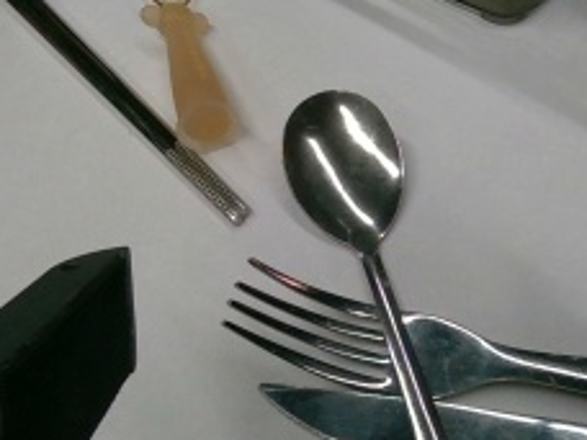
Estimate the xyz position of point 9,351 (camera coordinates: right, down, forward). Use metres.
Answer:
(-0.031, 0.014, 0.062)

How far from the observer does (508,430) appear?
12.4cm

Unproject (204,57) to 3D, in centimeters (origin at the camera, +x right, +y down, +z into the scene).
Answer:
(-3.4, -6.2, 21.8)

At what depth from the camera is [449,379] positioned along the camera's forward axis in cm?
13.4

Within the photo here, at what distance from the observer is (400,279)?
0.154 metres

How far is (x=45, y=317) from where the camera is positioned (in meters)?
0.069

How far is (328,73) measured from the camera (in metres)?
0.212

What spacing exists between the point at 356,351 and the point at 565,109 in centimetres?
11.1

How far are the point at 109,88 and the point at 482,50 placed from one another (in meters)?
0.144

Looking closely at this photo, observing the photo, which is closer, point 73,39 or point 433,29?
point 433,29

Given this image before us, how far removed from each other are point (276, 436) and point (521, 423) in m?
0.057

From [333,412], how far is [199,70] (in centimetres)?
13.1

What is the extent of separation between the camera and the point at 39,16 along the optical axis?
264 millimetres

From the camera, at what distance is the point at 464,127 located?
0.610 feet

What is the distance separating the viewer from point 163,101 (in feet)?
0.706

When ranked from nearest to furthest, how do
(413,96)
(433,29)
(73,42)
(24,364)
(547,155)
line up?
(24,364) → (547,155) → (413,96) → (433,29) → (73,42)

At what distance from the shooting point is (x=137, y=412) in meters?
0.141

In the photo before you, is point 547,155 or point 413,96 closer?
point 547,155

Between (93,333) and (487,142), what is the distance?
143 millimetres

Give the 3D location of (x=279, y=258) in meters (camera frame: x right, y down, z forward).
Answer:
(-0.004, 0.011, 0.164)

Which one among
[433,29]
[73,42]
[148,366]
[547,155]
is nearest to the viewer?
[148,366]

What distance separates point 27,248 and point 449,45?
0.166 meters

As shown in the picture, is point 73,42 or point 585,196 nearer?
point 585,196
